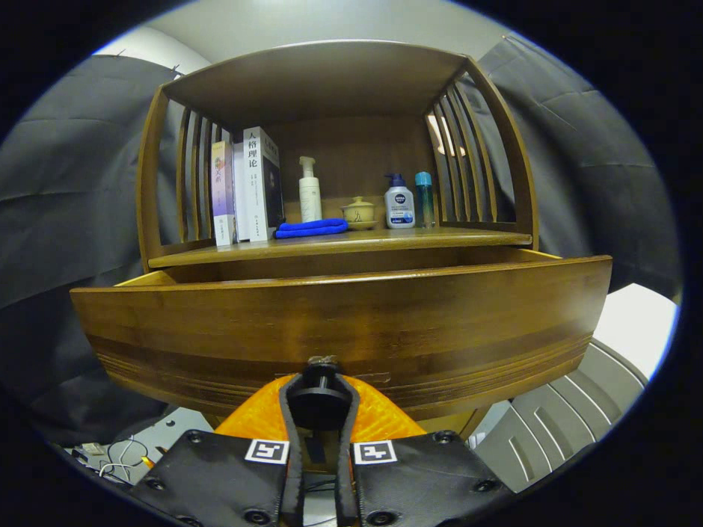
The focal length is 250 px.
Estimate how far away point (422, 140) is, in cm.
51.4
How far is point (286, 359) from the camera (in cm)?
14.7
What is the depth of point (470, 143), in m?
0.326
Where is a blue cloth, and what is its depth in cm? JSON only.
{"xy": [324, 226], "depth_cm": 44.5}
